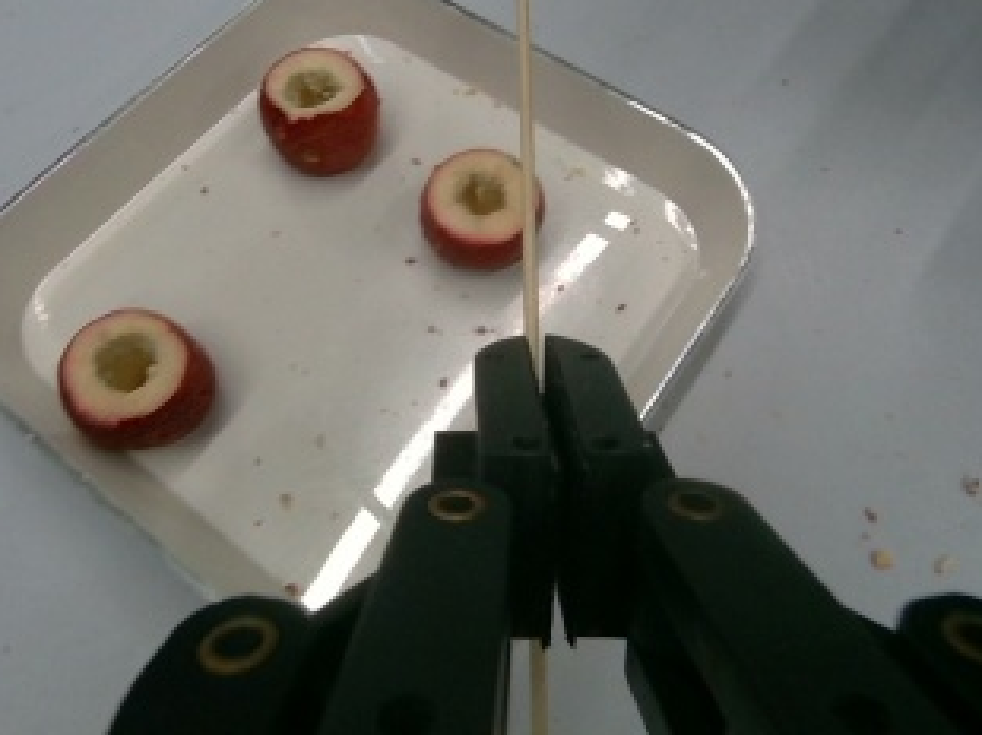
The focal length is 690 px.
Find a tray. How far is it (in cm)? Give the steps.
Location: (169, 220)
Opposite edges: (93, 490), (506, 32)
Apparent size = sqrt((506 - 93)^2 + (490 - 32)^2) = 617 px
Physical size ≈ 15.0 cm
Distance from the camera = focal length * physical size / apparent size = 690 * 15.0 / 617 = 16.8 cm
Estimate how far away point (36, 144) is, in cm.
19.4
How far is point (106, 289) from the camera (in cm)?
17.2
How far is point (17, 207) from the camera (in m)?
0.164
